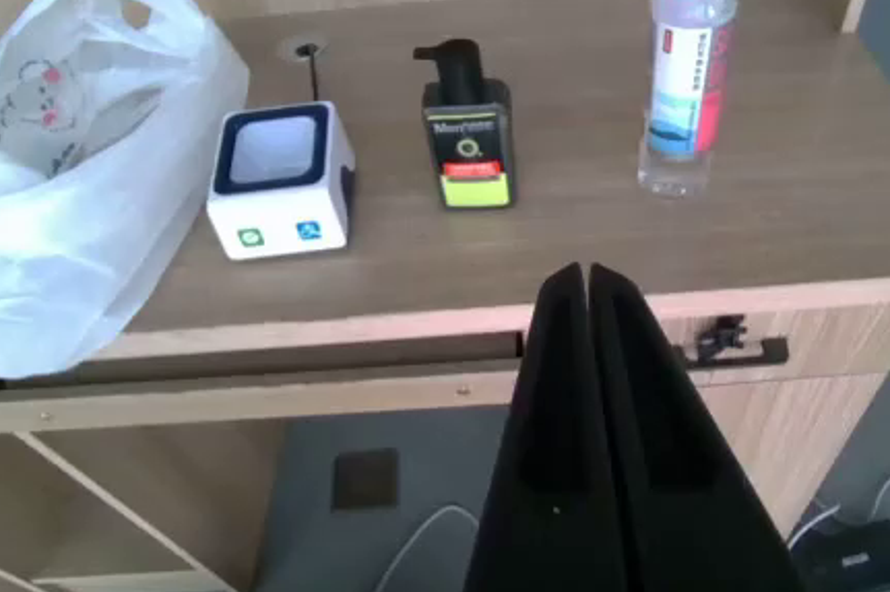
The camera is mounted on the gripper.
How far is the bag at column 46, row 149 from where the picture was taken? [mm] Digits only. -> 580
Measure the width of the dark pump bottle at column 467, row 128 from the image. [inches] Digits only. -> 2.5
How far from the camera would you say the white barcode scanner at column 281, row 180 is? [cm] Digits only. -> 50.9
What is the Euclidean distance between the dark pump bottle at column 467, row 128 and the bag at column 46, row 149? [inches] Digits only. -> 15.0
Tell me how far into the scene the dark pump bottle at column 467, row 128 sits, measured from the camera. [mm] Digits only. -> 503
